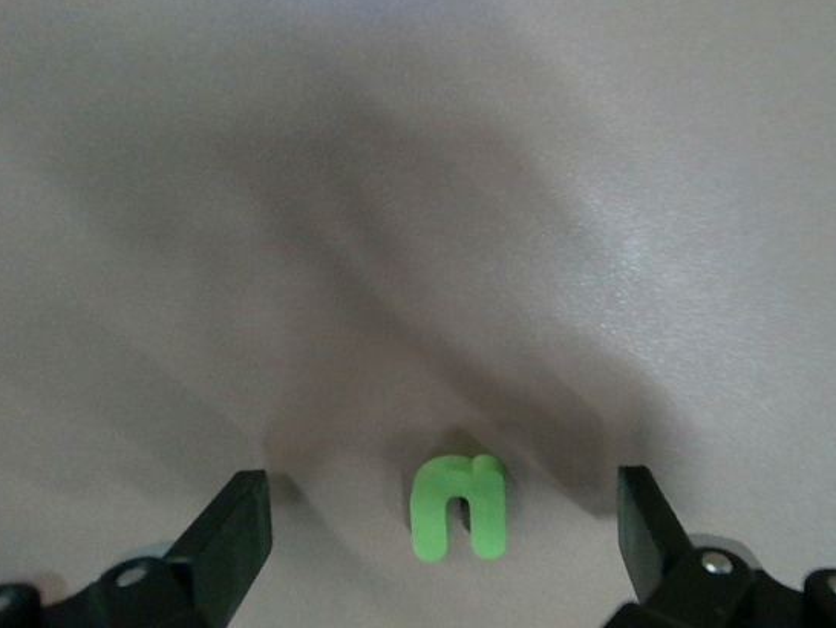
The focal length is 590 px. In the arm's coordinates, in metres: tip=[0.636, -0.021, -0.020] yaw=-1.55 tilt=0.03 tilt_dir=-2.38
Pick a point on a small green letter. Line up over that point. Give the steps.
Small green letter: at (455, 475)
Spot straight below the gripper: (444, 478)
Gap right in the image ≈ 0.003 m
Gap up in the image ≈ 0.011 m
Image right, in the arm's axes = (cos(yaw), sin(yaw)) = (cos(-1.55), sin(-1.55)) = (0.021, -1.000)
Image up, in the arm's axes = (-sin(yaw), cos(yaw)) = (1.000, 0.021)
Move = gap right · image right + gap up · image up = 0.003 · (0.021, -1.000) + 0.011 · (1.000, 0.021) = (0.011, -0.003) m
New position = tip + move = (0.636, -0.021) + (0.011, -0.003) = (0.647, -0.024) m
Length of the move = √(0.011² + (-0.003)²) = 0.011 m
Already lined up (within 0.02 m)? 0.011 < 0.02, so yes
